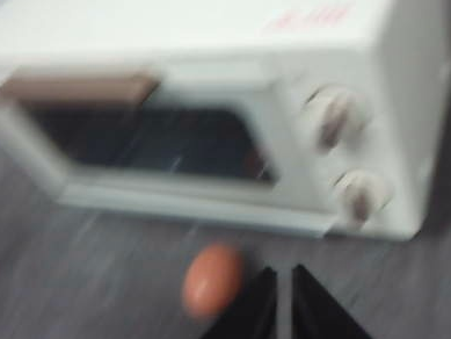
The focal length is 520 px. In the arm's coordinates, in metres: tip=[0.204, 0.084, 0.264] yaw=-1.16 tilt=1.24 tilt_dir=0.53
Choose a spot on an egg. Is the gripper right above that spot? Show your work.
Egg: at (211, 281)
Spot straight below the gripper: below the picture
Gap right in the picture ≈ -0.123 m
Gap up in the picture ≈ 0.161 m
Picture right, in the arm's axes = (cos(yaw), sin(yaw)) = (cos(-1.16), sin(-1.16)) = (0.399, -0.917)
Picture up, in the arm's axes = (-sin(yaw), cos(yaw)) = (0.917, 0.399)
Move = gap right × picture right + gap up × picture up = -0.123 × (0.399, -0.917) + 0.161 × (0.917, 0.399) = (0.099, 0.177) m
Target = tip + move = (0.204, 0.084) + (0.099, 0.177) = (0.303, 0.261) m
Distance to move = √(0.099² + 0.177²) = 0.203 m
Lined up (within 0.02 m)? 0.203 ≥ 0.02, so no
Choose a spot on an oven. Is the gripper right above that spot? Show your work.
Oven: at (213, 71)
Spot straight below the gripper: below the picture
Gap right in the picture ≈ -0.062 m
Gap up in the picture ≈ 0.199 m
Picture right, in the arm's axes = (cos(yaw), sin(yaw)) = (cos(-1.16), sin(-1.16)) = (0.399, -0.917)
Picture up, in the arm's axes = (-sin(yaw), cos(yaw)) = (0.917, 0.399)
Move = gap right × picture right + gap up × picture up = -0.062 × (0.399, -0.917) + 0.199 × (0.917, 0.399) = (0.158, 0.136) m
Target = tip + move = (0.204, 0.084) + (0.158, 0.136) = (0.362, 0.220) m
Distance to move = √(0.158² + 0.136²) = 0.208 m
Lined up (within 0.02 m)? 0.208 ≥ 0.02, so no
